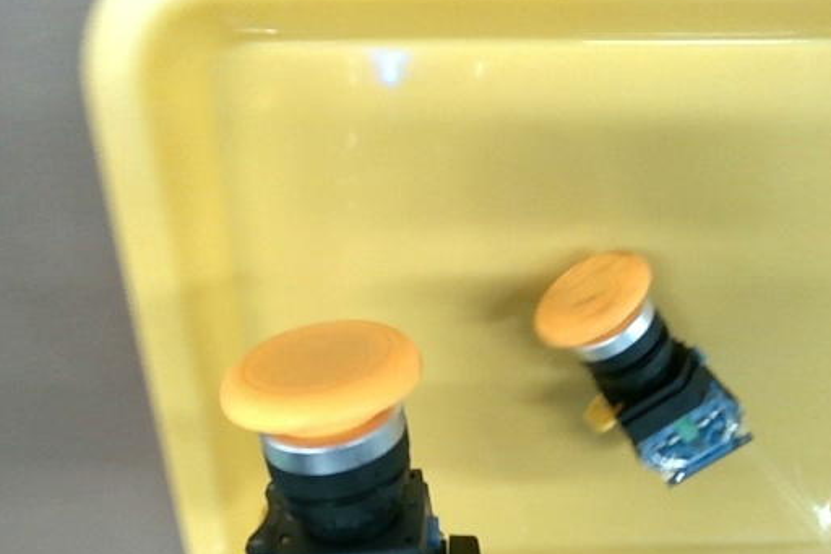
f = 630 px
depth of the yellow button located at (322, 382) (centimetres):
12.3
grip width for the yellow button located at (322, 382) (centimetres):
4.1
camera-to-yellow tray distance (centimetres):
19.5
